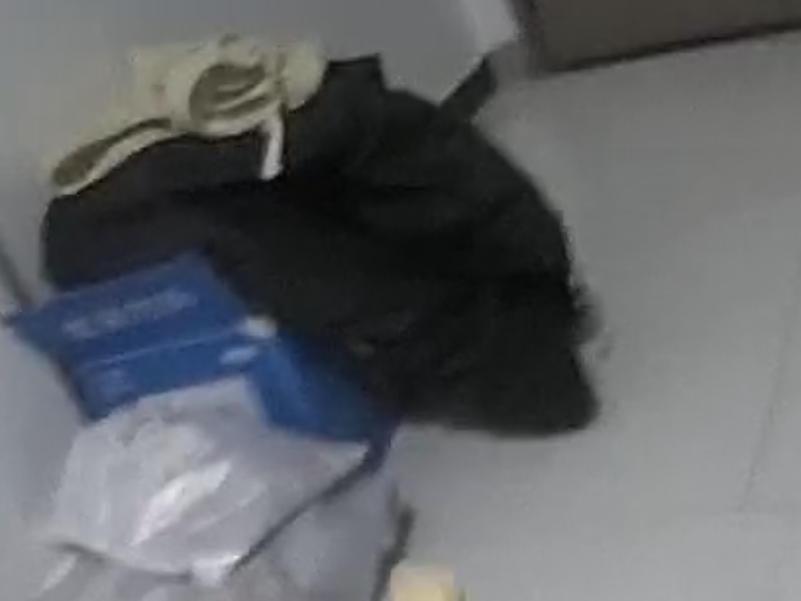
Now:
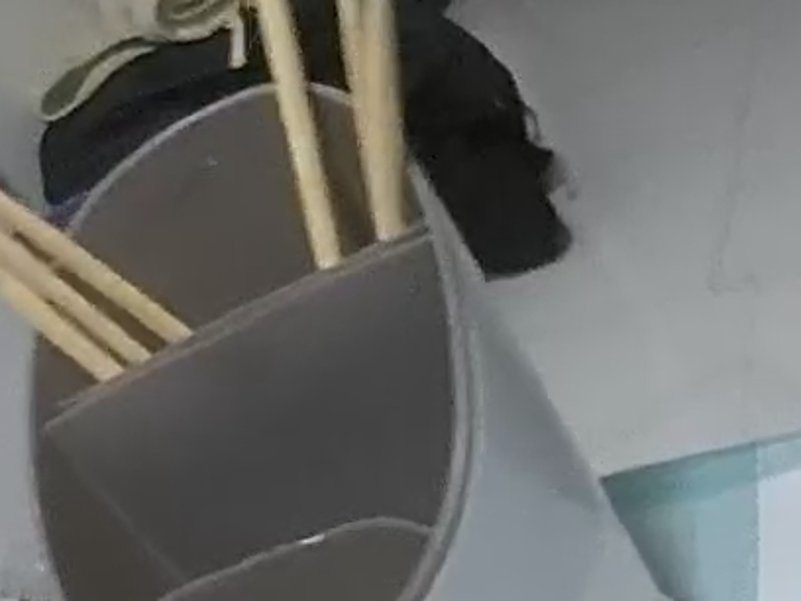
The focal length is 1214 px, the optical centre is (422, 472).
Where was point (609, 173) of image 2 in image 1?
[646, 339]
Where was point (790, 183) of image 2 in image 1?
out of view
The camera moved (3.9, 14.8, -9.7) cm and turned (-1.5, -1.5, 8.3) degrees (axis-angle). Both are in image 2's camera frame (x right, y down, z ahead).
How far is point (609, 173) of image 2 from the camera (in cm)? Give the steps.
In image 1: (646, 339)
Lens distortion: too large to triangulate
Depth ≈ 155.0 cm
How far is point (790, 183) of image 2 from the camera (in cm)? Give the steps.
In image 1: out of view, so can't triangulate
Depth ≈ 131.5 cm
